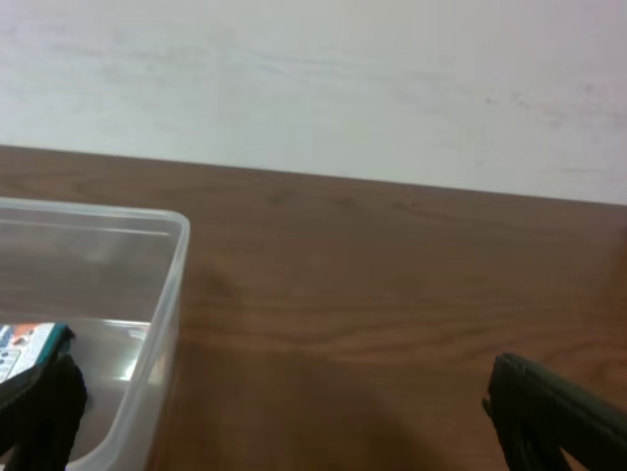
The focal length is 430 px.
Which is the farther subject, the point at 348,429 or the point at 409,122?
the point at 409,122

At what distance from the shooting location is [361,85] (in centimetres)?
55.1

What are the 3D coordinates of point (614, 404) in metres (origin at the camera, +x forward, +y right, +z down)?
(0.329, 0.222, 0.125)

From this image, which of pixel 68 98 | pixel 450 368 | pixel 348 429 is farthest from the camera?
pixel 68 98

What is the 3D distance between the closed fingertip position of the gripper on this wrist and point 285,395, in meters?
0.21

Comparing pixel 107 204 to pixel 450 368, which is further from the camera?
pixel 107 204

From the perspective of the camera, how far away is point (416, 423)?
28.9 cm

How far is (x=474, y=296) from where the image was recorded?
16.55 inches

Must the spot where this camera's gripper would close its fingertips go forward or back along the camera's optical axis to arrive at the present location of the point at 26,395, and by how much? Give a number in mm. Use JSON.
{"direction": "back", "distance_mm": 23}

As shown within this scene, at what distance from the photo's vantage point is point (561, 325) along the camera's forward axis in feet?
1.32

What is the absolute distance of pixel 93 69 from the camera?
0.52 m

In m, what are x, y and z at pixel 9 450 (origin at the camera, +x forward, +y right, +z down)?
(0.070, -0.053, 0.038)

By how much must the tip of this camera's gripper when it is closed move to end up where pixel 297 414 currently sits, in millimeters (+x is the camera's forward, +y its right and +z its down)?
(186, -4, 84)

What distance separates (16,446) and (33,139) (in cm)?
62.7

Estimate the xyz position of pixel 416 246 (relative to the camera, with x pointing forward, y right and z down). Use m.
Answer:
(0.485, 0.114, 0.012)

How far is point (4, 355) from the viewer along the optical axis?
9.22 inches

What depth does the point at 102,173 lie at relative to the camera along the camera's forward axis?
0.53m

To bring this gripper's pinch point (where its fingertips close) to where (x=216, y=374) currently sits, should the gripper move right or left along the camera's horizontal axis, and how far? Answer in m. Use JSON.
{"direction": "left", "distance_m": 0.062}

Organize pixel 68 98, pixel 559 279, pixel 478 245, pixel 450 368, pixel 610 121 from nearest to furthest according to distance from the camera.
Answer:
pixel 450 368 < pixel 559 279 < pixel 478 245 < pixel 68 98 < pixel 610 121

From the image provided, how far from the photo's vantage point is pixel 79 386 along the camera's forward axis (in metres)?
0.09

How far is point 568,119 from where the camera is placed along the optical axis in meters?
0.59

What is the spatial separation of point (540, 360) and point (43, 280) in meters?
0.40

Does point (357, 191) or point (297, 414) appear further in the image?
point (357, 191)

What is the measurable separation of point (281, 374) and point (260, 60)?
1.288 feet

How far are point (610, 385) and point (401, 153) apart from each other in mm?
362

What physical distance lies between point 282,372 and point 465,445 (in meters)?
0.13

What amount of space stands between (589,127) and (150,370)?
64.1cm
